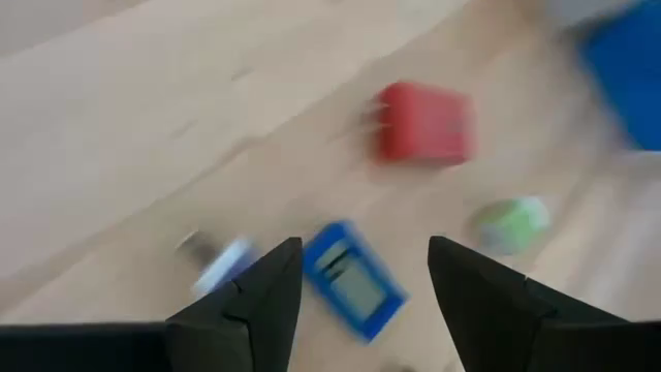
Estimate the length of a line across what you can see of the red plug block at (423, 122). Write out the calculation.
Actual size ≈ 4.8 cm
Opposite edges: (423, 86), (423, 158)
Size in pixels = 158 - 86 = 72 px
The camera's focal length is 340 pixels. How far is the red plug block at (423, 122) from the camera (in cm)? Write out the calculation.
Depth = focal length · actual size / size in pixels = 340 · 4.8 / 72 = 22.7 cm
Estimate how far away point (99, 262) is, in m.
0.157
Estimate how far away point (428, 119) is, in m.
0.214
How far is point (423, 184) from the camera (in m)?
0.240
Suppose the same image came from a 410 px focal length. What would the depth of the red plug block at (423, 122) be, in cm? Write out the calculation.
Depth = focal length · actual size / size in pixels = 410 · 4.8 / 72 = 27.3 cm
